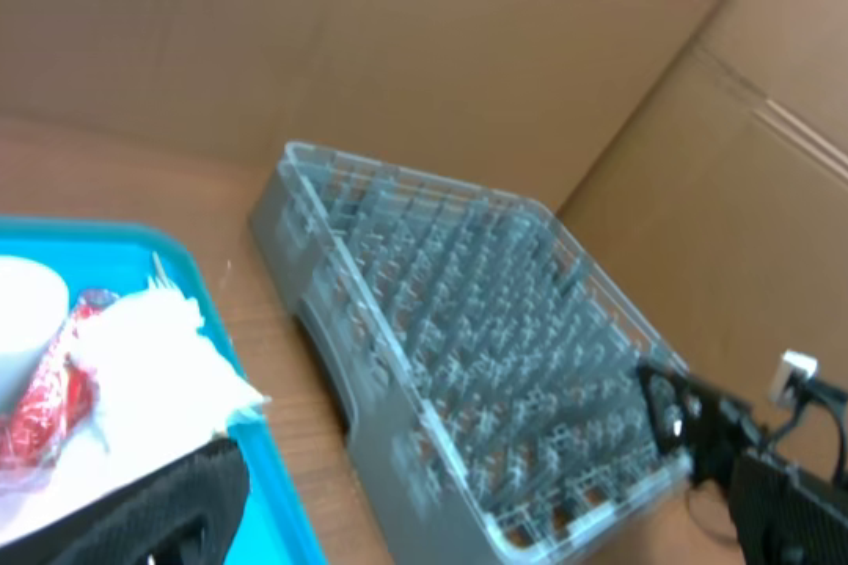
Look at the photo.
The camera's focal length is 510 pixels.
the white cup fingertip range ... 33.8 centimeters
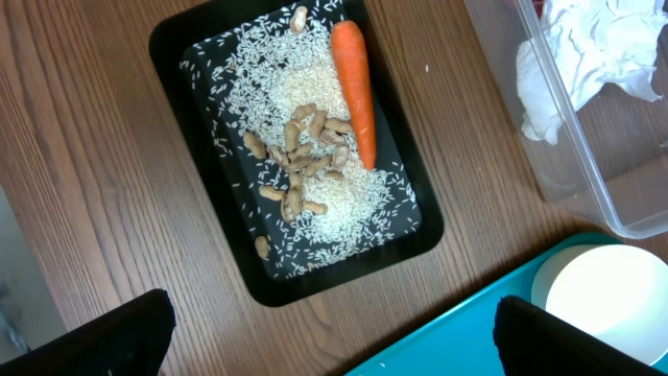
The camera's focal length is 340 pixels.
the shallow black tray @ x=216, y=16 fingertip range ... 30.1 centimeters
